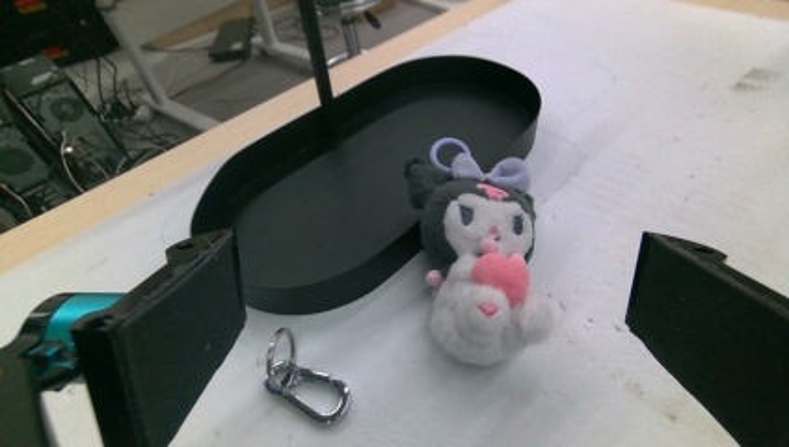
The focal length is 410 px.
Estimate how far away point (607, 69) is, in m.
0.398
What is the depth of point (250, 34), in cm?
202.7
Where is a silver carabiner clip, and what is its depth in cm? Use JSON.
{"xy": [283, 367], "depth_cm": 22.1}
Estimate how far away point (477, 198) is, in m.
0.217
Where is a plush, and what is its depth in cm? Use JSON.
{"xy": [488, 321], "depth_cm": 17.5}
